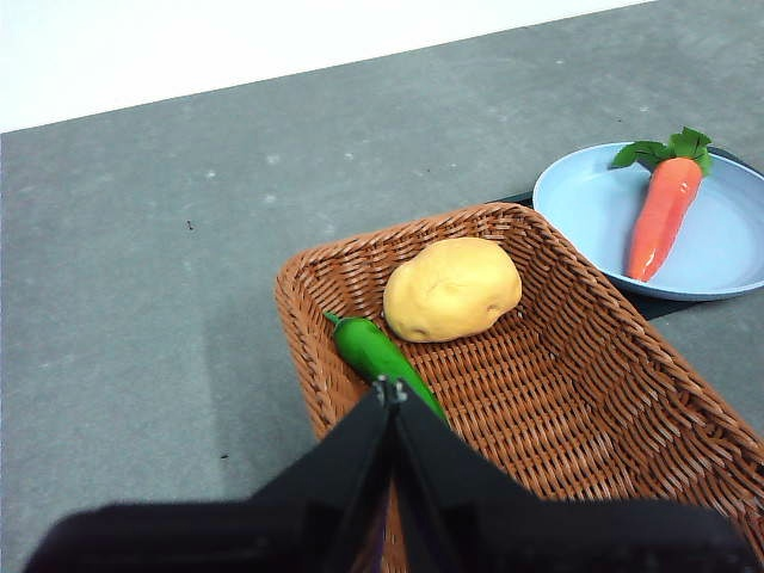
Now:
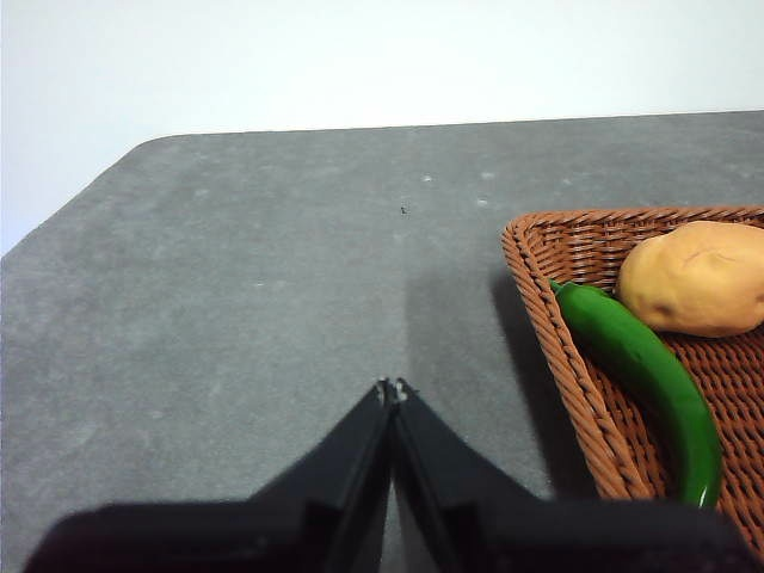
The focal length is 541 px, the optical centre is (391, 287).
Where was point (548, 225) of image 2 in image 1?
[318, 261]
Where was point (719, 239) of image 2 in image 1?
[451, 266]
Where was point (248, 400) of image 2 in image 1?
[62, 514]
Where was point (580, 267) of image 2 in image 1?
[356, 290]
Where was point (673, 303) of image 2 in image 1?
[425, 327]
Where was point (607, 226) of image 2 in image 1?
[370, 250]
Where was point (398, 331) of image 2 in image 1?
[201, 388]
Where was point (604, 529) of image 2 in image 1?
on the gripper
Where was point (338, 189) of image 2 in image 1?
[115, 207]
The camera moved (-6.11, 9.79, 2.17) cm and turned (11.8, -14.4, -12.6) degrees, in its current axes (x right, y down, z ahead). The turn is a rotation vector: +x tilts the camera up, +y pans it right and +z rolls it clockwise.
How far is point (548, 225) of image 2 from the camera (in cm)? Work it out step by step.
In image 1: (318, 261)
Lens distortion: small
Corrected for the turn = (318, 261) rotated by (-11.8, 14.4, 12.6) degrees = (449, 372)
Parallax in y = 372 - 225 = 147 px
Pixels from centre = 372 - 287 = 85 px
Depth = (focal length * move down - pixels from centre * move ahead) / parallax = (541 * 9.79 - 85 * 2.17) / 147 = (5296.39 - 184.45) / 147 = 5111.94 / 147 = 34.8 cm
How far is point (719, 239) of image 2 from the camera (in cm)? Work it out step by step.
In image 1: (451, 266)
Lens distortion: small
Corrected for the turn = (451, 266) rotated by (-11.8, 14.4, 12.6) degrees = (588, 411)
Parallax in y = 411 - 239 = 172 px
Pixels from centre = 411 - 287 = 124 px
Depth = (focal length * move down - pixels from centre * move ahead) / parallax = (541 * 9.79 - 124 * 2.17) / 172 = (5296.39 - 269.08) / 172 = 5027.31 / 172 = 29.2 cm
